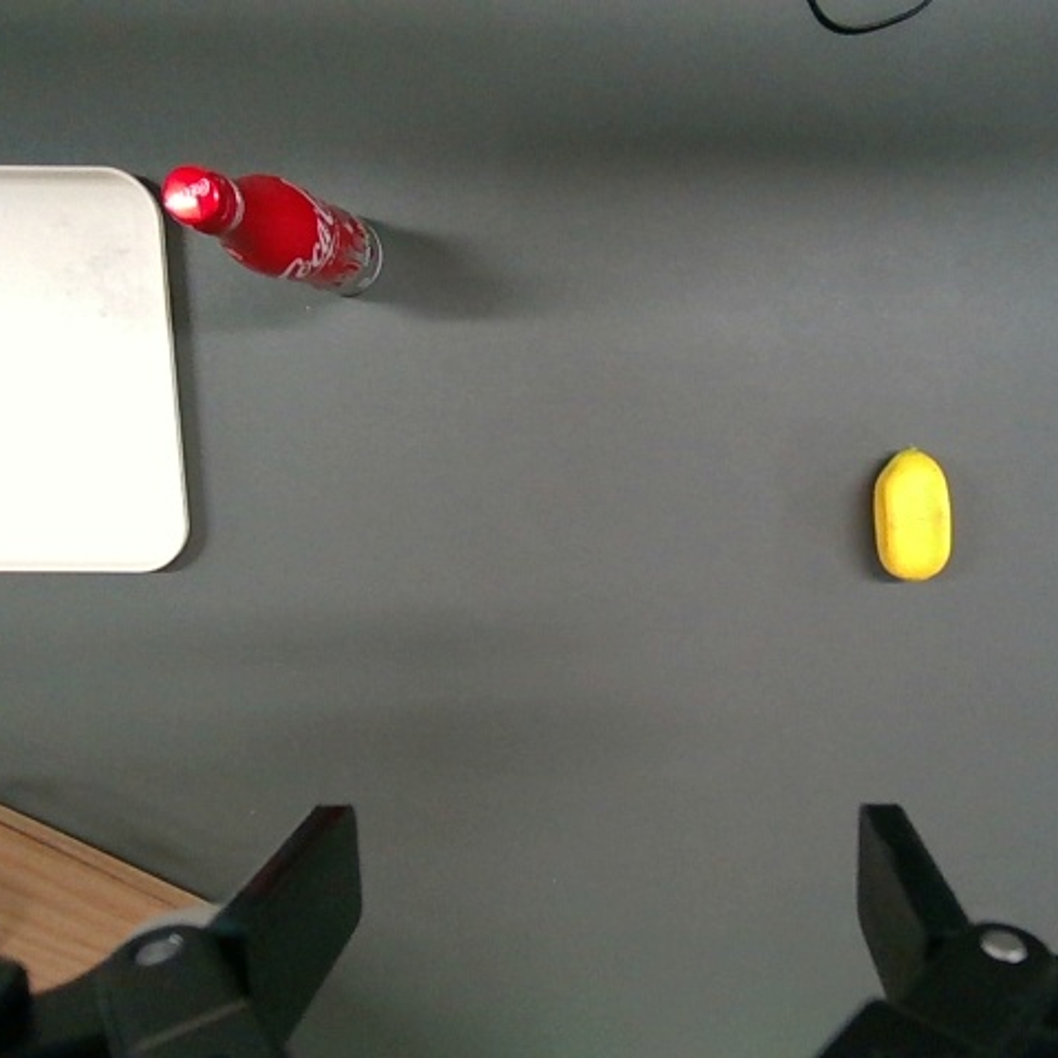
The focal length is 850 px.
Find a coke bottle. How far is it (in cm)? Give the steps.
Pixel: (272, 228)
Edges: (250, 267), (292, 185)
Size in the image = √((292 - 250)² + (267 - 185)²) = 92 px
Actual size ≈ 4.9 cm
Distance from the camera = focal length · actual size / size in the image = 850 · 4.9 / 92 = 45.3 cm
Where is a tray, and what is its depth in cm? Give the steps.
Pixel: (47, 364)
Edges: (63, 168), (63, 571)
Size in the image = 571 - 168 = 403 px
Actual size ≈ 27.1 cm
Distance from the camera = focal length · actual size / size in the image = 850 · 27.1 / 403 = 57.2 cm
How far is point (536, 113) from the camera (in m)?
0.549
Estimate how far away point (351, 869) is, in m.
0.141
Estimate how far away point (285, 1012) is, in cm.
11.4
